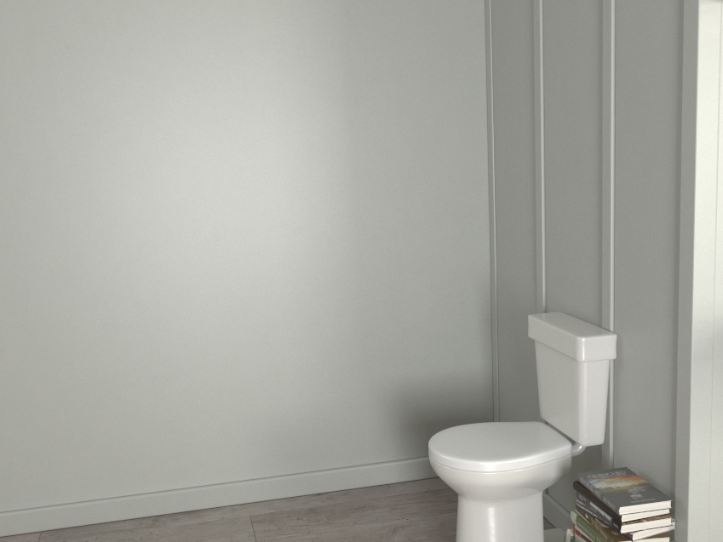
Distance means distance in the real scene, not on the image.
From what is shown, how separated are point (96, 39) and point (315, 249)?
1.08 m

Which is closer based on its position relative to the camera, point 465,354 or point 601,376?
point 601,376

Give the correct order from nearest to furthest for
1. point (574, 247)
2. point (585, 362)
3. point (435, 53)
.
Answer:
1. point (585, 362)
2. point (574, 247)
3. point (435, 53)

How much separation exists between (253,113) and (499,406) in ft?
4.97

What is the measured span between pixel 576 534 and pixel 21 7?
2.42 meters

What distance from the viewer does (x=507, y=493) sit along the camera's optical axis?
7.49 ft

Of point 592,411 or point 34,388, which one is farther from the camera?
point 34,388

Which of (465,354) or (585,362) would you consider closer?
(585,362)

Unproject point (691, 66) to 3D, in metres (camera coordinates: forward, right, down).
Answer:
(1.83, 0.77, -0.48)

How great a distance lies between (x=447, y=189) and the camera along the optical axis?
9.69 ft

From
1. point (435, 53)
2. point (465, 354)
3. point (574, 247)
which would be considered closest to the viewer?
point (574, 247)

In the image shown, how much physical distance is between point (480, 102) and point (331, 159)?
0.62 metres

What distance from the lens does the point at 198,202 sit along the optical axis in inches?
107

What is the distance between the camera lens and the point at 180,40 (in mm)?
2616

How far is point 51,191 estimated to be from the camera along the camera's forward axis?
8.46 feet

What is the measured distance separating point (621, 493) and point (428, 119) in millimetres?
1501

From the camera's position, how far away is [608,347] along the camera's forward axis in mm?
2225

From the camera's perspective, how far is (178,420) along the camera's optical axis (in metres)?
2.82

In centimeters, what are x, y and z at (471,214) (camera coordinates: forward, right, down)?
(299, 43, -22)

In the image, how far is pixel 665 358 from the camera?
204cm

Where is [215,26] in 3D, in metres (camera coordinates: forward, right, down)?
(2.64, -0.52, -0.87)

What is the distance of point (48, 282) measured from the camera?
2.62 metres

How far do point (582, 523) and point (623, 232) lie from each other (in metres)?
0.82
